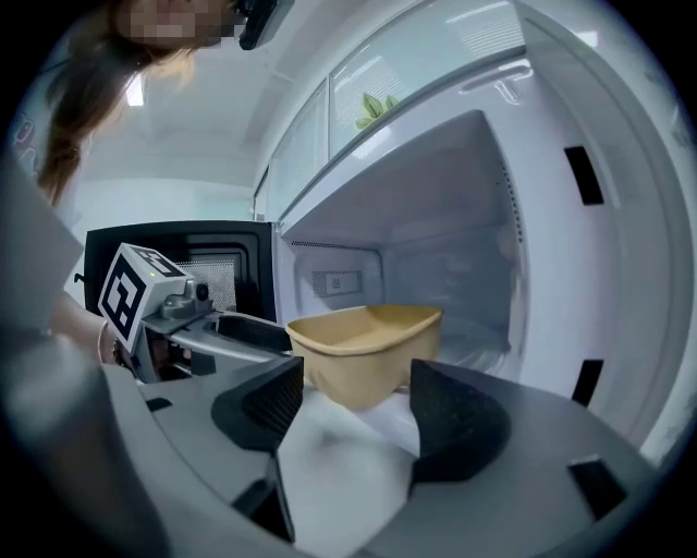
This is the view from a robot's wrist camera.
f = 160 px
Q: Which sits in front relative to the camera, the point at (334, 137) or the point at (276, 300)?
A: the point at (276, 300)
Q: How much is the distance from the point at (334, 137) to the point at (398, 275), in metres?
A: 0.727 m
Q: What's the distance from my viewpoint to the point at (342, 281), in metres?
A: 0.366 m
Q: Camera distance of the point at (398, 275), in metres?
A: 0.382 m
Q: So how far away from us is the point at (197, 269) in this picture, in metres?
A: 0.199 m
